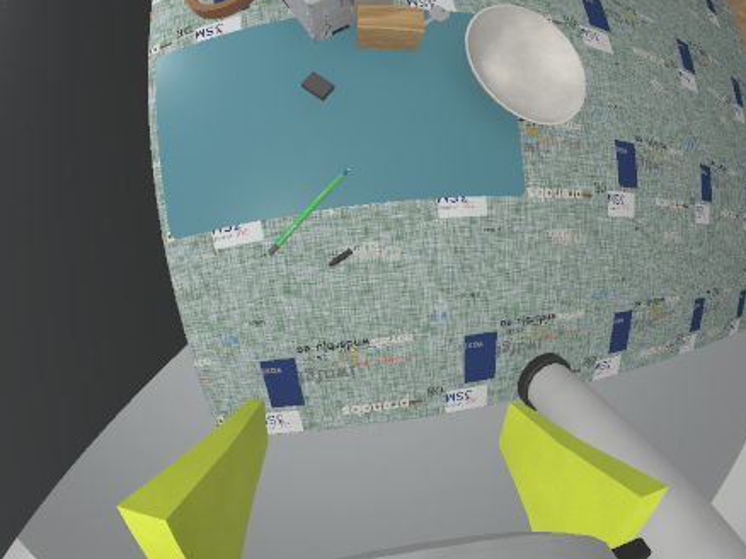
**Question:** Sideways distance, fingertips to the block @ (317, 86)?
**Answer:** 52 millimetres to the left

**Question:** Follow the gripper's pointing line: does it get within 20 millimetres of the plug?
**Answer:** No

**Question:** From the jaws, how far left or right is the block @ (389, 26)?
**Answer:** 24 millimetres to the right

**Question:** camera to the block @ (389, 26) distance pls
**Answer:** 242 millimetres

**Question:** In gripper coordinates, how is the pen offset from the fingertips?
**Answer:** 64 millimetres to the left, 79 millimetres up, 281 millimetres forward

